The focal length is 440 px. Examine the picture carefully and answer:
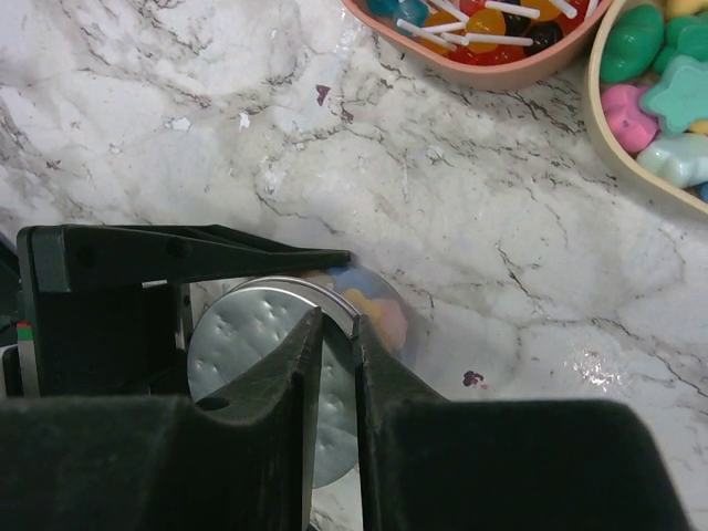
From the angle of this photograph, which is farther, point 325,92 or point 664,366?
point 325,92

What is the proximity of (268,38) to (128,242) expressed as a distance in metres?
0.125

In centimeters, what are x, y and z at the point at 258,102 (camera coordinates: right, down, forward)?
(-5.0, -8.4, 21.9)

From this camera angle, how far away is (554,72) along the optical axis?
16.1 centimetres

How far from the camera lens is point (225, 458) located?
0.154ft

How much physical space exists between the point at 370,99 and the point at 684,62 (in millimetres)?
116

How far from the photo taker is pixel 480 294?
195 mm

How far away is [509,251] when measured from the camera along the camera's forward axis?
0.187m

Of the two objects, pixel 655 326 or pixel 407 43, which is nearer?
pixel 407 43

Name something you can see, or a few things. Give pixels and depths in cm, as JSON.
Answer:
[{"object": "candies", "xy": [365, 298], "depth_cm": 18.1}, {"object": "white marble table", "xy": [520, 210], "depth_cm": 18.3}]

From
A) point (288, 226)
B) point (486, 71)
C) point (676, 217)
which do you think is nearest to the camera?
point (486, 71)

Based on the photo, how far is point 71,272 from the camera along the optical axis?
13.5 cm

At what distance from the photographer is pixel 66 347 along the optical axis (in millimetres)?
145

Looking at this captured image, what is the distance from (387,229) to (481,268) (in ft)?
0.153

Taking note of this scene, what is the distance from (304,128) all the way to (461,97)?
0.076m

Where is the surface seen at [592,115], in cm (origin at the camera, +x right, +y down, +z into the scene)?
(7.4, -4.8, 13.5)

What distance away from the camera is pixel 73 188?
0.918 feet

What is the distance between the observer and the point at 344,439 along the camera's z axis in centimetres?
15.6
